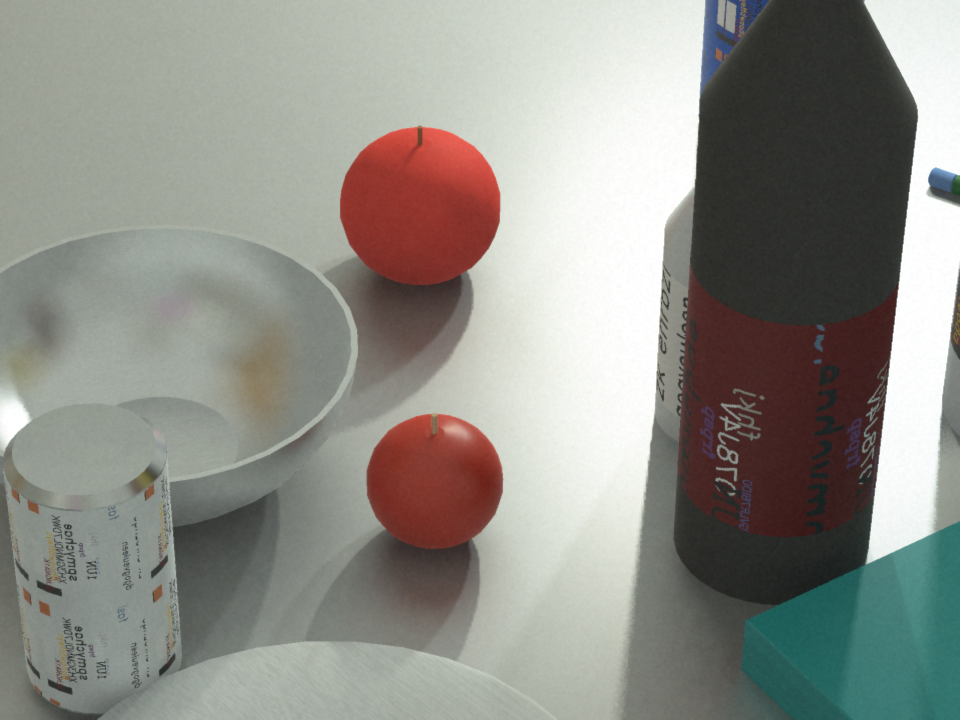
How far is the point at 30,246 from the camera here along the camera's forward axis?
60.55 inches

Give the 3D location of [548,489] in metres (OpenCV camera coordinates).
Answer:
(0.032, 0.060, 1.392)

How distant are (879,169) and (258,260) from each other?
0.36 meters

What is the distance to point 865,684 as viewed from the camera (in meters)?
1.25

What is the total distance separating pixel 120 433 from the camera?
1.23 m

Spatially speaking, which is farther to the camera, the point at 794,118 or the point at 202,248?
the point at 202,248

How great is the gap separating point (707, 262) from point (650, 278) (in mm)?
275

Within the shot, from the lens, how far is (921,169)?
1.60 m

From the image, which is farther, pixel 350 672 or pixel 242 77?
pixel 242 77

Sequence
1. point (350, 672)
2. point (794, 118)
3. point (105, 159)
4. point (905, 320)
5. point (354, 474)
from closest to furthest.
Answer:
1. point (794, 118)
2. point (350, 672)
3. point (354, 474)
4. point (905, 320)
5. point (105, 159)

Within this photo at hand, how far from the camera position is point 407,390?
1448mm

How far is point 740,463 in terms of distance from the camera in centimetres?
128.8

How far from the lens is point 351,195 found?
148.3cm

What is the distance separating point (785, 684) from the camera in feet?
4.16

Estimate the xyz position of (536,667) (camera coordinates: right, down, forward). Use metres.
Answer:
(0.024, 0.132, 1.299)

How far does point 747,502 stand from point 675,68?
17.16 inches

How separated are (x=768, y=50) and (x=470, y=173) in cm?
31.4
